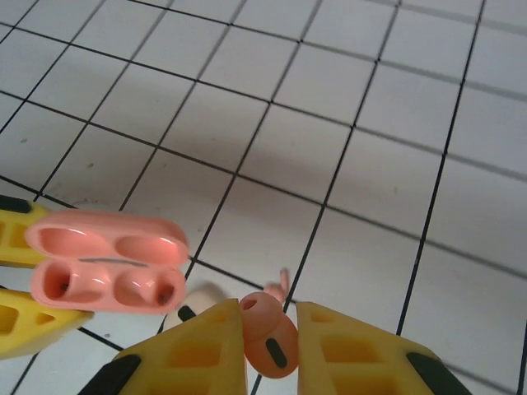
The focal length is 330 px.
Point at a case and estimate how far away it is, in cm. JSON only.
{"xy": [112, 261], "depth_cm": 13.3}
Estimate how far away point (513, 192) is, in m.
0.322
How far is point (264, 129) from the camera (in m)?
0.370
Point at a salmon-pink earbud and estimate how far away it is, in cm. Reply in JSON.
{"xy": [269, 332], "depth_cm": 8.1}
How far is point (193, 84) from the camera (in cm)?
40.2
